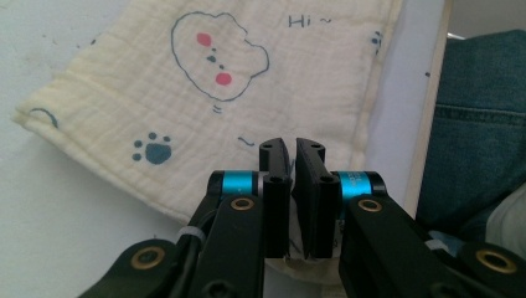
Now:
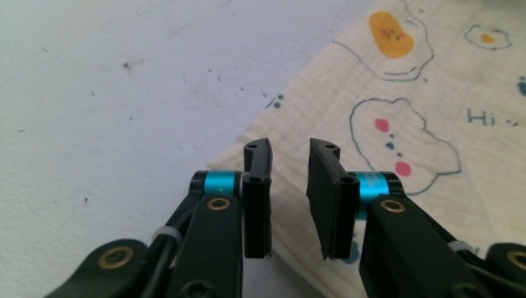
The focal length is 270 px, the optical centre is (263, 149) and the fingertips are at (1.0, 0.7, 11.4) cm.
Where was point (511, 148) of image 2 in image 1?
[323, 41]
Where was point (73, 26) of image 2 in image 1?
out of view
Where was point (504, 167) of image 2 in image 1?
[315, 58]
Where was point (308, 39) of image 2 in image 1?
out of view
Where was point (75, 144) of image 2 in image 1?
out of view
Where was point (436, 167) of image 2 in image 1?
[250, 71]
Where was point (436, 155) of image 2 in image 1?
[250, 60]
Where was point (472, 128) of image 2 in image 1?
[291, 31]
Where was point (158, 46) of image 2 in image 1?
out of view
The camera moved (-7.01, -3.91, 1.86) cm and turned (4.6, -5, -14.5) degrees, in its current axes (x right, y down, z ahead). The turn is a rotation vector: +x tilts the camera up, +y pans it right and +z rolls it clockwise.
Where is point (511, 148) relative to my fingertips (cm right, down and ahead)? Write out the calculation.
Match in image 1: (323, 41)
Lens distortion: small
Without the rotation = (323, 41) rotated by (-4.6, 5, 14.5) degrees = (369, 84)
Parallax in x = 369 - 511 = -142 px
Pixels from centre = 369 - 263 = 106 px
Depth = (focal length * move right - pixels from centre * move ahead) / parallax = (270 * (-7.01) - 106 * 1.86) / (-142) = (-1892.7 - 197.16) / (-142) = -2089.86 / (-142) = 14.7 cm
Right of the camera: about 13.7 cm
Down from the camera: about 0.0 cm
Offset = (right, down, depth) - fingertips = (13.7, 0.0, 14.7) - (1.0, 0.7, 11.4) = (12.7, -0.7, 3.3) cm
Between the fingers? no
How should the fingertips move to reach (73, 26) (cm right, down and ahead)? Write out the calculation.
Match in image 1: out of view, so can't triangulate
Depth: about 18.8 cm
Right of the camera = (x - centre x) * depth / focal length = (73 - 263) * 18.8 / 270 = -13.2 cm
Down from the camera = (y - centre y) * depth / focal length = (26 - 149) * 18.8 / 270 = -8.6 cm
Offset = (right, down, depth) - fingertips = (-13.2, -8.6, 18.8) - (1.0, 0.7, 11.4) = (-14.2, -9.3, 7.4) cm
Between the fingers? no
